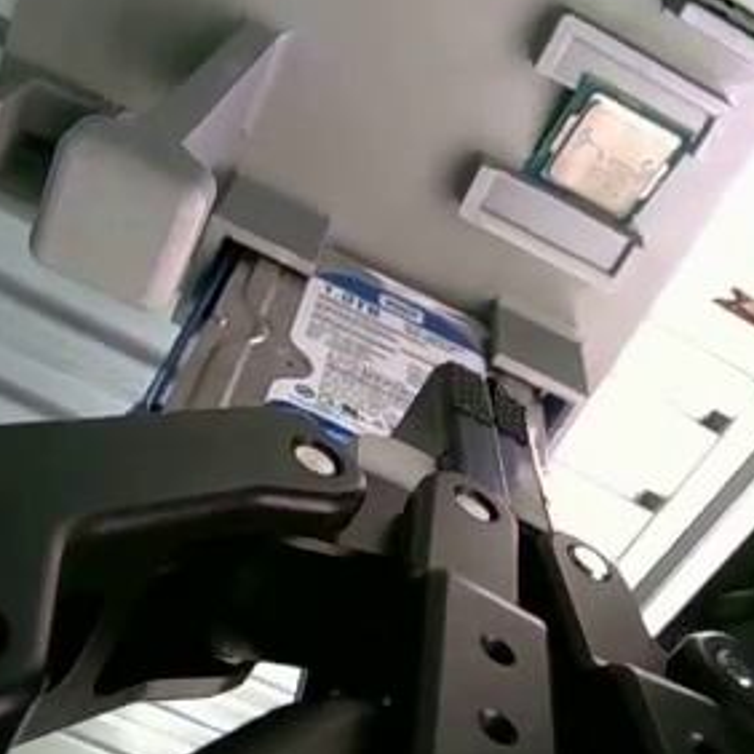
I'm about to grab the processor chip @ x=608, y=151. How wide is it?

0.036 meters or so.

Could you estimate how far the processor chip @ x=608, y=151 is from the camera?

It's 0.313 meters away.

